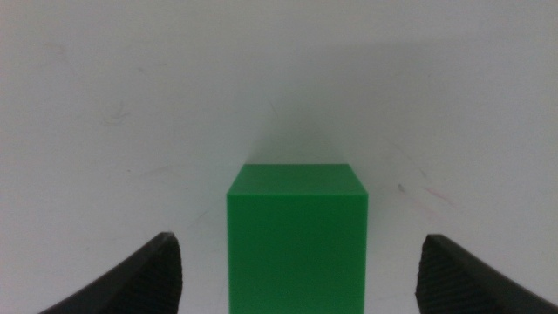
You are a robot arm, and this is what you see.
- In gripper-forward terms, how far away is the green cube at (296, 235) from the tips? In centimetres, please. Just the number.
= 2.3
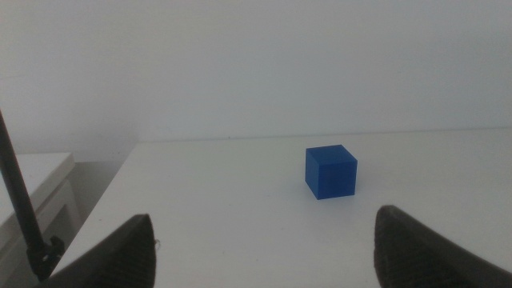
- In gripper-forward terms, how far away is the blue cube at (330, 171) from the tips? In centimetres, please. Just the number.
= 30.6
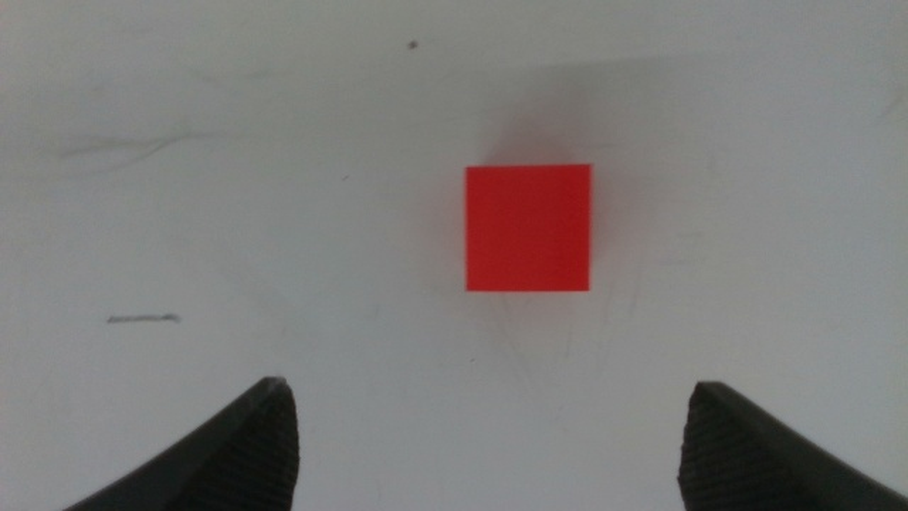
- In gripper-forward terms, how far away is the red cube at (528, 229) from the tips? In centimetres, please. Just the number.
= 13.9
